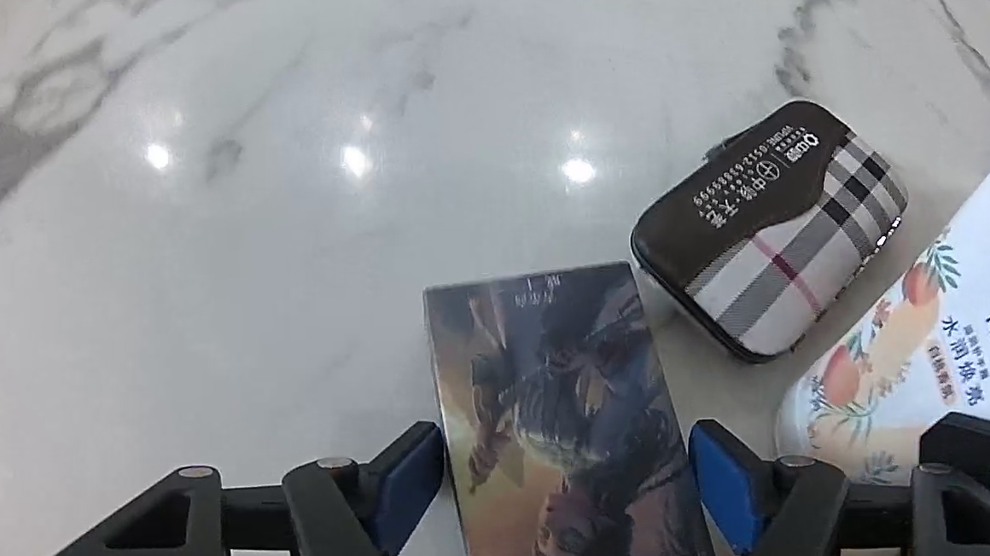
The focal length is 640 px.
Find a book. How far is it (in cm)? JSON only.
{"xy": [564, 430], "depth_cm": 14.1}
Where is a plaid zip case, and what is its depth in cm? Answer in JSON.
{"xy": [774, 255], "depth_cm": 18.4}
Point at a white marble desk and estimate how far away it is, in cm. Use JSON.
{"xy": [307, 72], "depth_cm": 22.5}
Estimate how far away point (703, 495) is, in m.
0.13
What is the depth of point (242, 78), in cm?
22.1
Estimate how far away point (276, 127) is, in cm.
21.1
